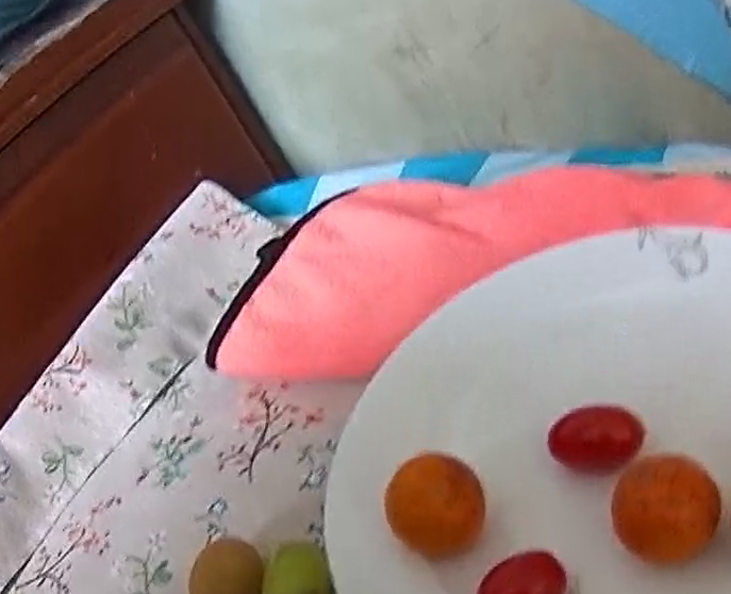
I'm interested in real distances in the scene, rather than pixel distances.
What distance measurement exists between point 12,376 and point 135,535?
0.467 ft

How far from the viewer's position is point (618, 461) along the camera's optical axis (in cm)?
23.3

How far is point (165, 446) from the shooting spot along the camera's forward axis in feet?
1.22

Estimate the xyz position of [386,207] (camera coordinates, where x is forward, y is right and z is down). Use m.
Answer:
(0.387, 0.010, -0.044)

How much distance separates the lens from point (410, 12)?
43.2 cm

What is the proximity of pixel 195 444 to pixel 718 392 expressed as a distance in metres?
0.23

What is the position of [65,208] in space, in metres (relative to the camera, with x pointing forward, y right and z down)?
(0.440, -0.173, -0.058)

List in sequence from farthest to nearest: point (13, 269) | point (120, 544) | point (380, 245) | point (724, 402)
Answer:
point (13, 269)
point (380, 245)
point (120, 544)
point (724, 402)

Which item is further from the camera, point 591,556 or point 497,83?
point 497,83

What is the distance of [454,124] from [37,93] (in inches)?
9.56

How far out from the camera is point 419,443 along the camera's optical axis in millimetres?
280

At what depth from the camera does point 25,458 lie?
15.23 inches

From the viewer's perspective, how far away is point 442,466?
9.35 inches

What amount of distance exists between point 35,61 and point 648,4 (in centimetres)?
31.7

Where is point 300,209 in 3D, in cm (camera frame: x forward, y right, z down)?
(50.6, -4.1, -5.7)

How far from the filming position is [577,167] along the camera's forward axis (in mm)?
351

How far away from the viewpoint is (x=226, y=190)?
1.744ft

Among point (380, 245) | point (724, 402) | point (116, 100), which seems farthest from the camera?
point (116, 100)

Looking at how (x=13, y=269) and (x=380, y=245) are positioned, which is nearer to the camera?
(x=380, y=245)

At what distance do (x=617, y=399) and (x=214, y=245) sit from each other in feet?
0.95

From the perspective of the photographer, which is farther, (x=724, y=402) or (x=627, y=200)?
(x=627, y=200)

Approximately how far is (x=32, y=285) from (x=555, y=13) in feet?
1.03

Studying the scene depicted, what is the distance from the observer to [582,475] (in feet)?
0.80
